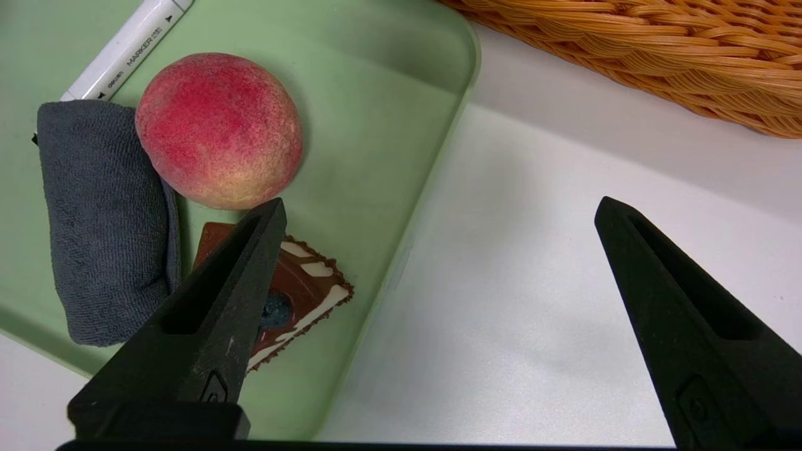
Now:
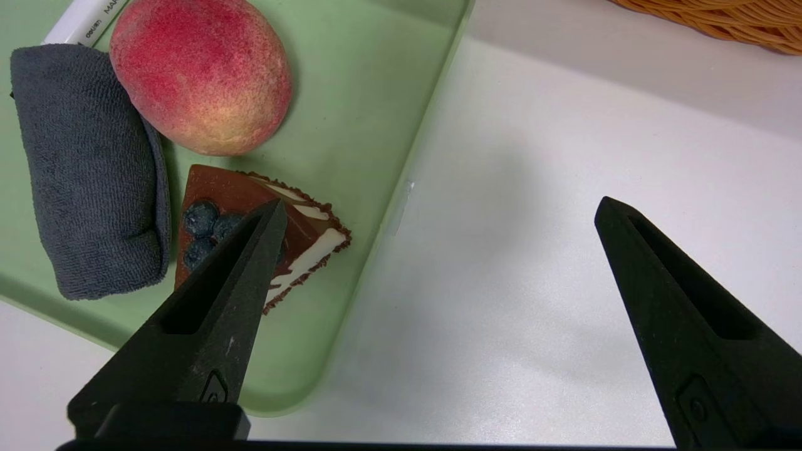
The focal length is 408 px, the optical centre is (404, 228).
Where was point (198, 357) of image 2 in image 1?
on the gripper
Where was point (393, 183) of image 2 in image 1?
[395, 240]
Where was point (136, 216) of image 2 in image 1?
[148, 267]
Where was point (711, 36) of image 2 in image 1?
[698, 114]
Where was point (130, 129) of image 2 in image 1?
[147, 181]
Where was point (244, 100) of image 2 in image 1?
[258, 165]
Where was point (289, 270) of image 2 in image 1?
[295, 328]
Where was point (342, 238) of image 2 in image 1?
[345, 293]
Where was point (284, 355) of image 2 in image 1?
[283, 403]
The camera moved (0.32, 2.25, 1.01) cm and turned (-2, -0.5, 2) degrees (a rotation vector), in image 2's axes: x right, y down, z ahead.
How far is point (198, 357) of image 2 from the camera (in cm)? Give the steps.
In image 1: it moves with the camera, so can't triangulate
Depth by eye ≈ 6.7 cm
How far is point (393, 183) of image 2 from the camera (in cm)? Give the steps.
In image 1: (395, 240)
Lens distortion: small
Without the rotation = (395, 240) rotated by (2, 0.5, -2) degrees = (399, 226)
Disparity in y = 226 − 183 = 43 px
Pixels from centre = 226 − 228 = -2 px
Depth = (focal length × move down − pixels from centre × move ahead) / disparity = (408 × 2.25 − (-2) × 1.01) / 43 = (918 − (-2.02)) / 43 = 920.02 / 43 = 21.4 cm
